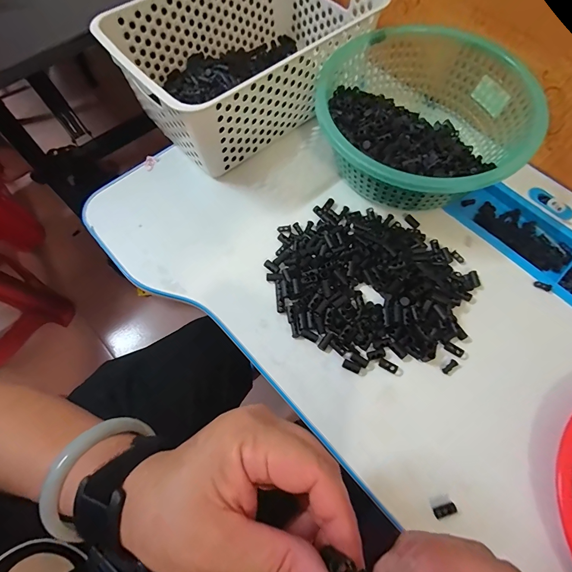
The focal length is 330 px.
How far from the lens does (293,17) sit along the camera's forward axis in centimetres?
52.5

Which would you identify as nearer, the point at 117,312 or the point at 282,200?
the point at 282,200

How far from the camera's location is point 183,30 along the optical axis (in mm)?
451

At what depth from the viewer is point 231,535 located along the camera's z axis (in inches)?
5.49

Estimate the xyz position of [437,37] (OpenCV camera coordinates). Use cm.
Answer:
(18.8, -30.8, 41.5)

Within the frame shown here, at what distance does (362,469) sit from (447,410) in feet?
0.325

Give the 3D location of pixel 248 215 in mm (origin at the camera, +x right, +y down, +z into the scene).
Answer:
(-45, -85, 403)

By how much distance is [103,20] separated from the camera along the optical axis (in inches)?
15.22

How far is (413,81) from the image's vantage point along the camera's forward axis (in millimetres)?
462

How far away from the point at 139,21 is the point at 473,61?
418 millimetres

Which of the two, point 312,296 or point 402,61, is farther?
point 402,61

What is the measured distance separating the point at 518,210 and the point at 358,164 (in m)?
0.244

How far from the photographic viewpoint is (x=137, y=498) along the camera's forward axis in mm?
159

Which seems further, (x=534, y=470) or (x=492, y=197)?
(x=492, y=197)

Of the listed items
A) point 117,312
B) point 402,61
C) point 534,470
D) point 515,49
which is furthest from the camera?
point 117,312

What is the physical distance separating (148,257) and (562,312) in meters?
0.466

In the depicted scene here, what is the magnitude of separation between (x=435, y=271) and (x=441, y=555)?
0.285 m

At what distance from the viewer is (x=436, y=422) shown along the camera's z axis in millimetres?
319

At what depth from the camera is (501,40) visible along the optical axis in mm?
400

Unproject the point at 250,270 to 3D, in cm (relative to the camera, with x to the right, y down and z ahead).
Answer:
(-3.9, -1.7, 36.9)

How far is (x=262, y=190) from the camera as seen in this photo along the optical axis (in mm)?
421

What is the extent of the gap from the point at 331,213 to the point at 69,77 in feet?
4.392

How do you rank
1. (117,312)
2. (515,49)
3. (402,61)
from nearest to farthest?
(515,49), (402,61), (117,312)
